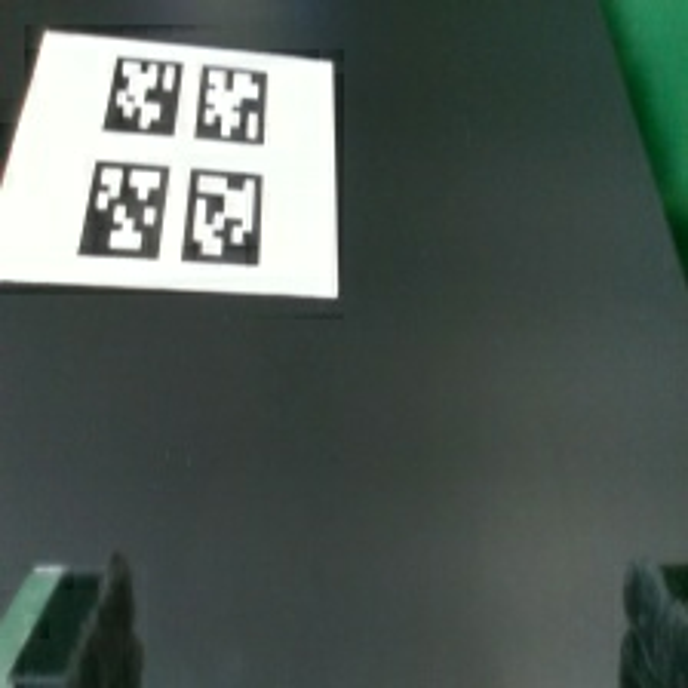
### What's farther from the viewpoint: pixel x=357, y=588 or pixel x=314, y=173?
pixel x=314, y=173

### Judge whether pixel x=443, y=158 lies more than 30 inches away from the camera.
no

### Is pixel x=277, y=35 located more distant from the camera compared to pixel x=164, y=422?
yes

